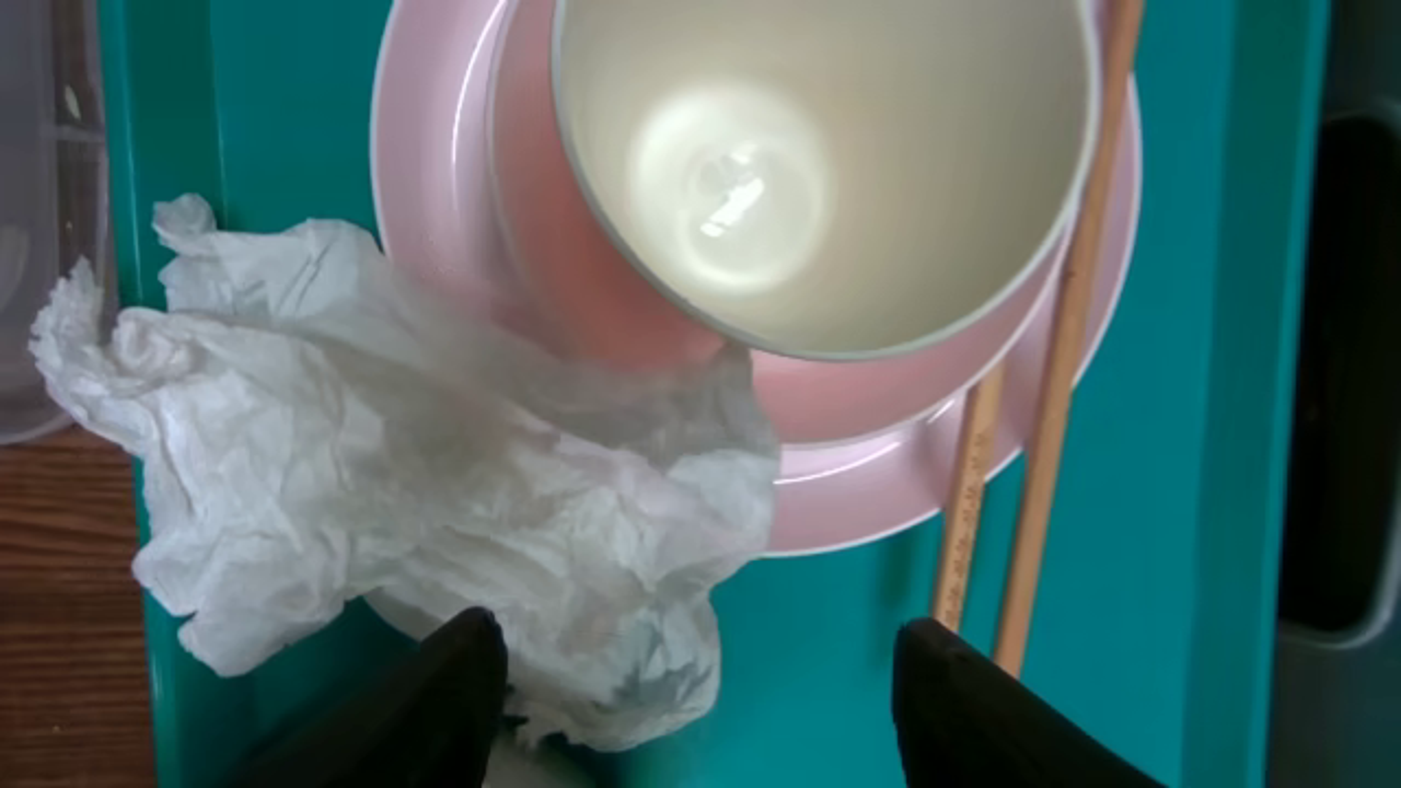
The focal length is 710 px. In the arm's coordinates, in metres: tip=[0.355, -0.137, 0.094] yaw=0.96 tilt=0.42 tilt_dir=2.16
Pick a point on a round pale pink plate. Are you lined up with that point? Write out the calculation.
Round pale pink plate: pixel (863, 489)
Going straight down, the gripper lands at: (656, 540)
Gap right in the picture ≈ 0.057 m
Gap up in the picture ≈ 0.003 m
Picture right, in the arm's axes = (cos(yaw), sin(yaw)) = (cos(0.96), sin(0.96)) = (0.574, 0.819)
Picture up, in the arm's axes = (-sin(yaw), cos(yaw)) = (-0.819, 0.574)
Move = gap right * picture right + gap up * picture up = 0.057 * (0.574, 0.819) + 0.003 * (-0.819, 0.574) = (0.030, 0.048) m
New position = tip + move = (0.355, -0.137) + (0.030, 0.048) = (0.385, -0.089) m
Length of the move = sqrt(0.030^2 + 0.048^2) = 0.057 m
Lined up (within 0.02 m)? 0.057 >= 0.02, so no
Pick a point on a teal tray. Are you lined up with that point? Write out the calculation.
Teal tray: pixel (241, 75)
Going straight down, the gripper lands at: (656, 540)
Gap right in the picture ≈ -0.096 m
Gap up in the picture ≈ 0.104 m
Picture right, in the arm's axes = (cos(yaw), sin(yaw)) = (cos(0.96), sin(0.96)) = (0.574, 0.819)
Picture up, in the arm's axes = (-sin(yaw), cos(yaw)) = (-0.819, 0.574)
Move = gap right * picture right + gap up * picture up = -0.096 * (0.574, 0.819) + 0.104 * (-0.819, 0.574) = (-0.140, -0.019) m
New position = tip + move = (0.355, -0.137) + (-0.140, -0.019) = (0.215, -0.156) m
Length of the move = sqrt((-0.140)^2 + (-0.019)^2) = 0.141 m
Lined up (within 0.02 m)? 0.141 >= 0.02, so no
